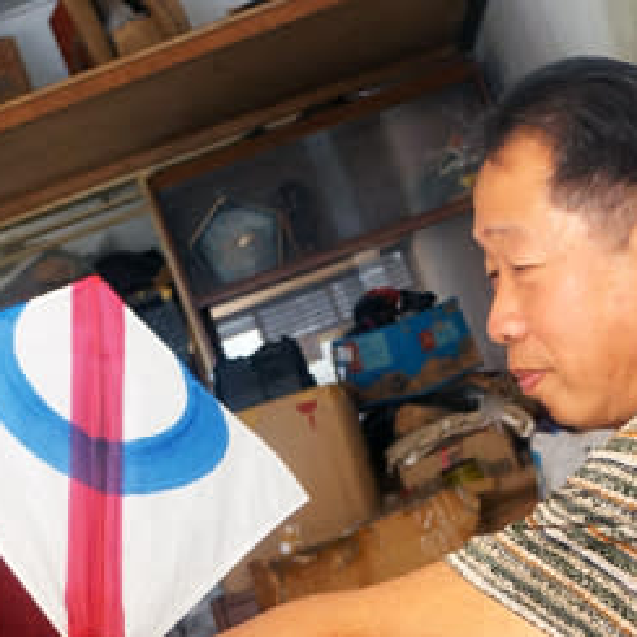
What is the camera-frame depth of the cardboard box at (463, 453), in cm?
413.7
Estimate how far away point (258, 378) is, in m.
4.648
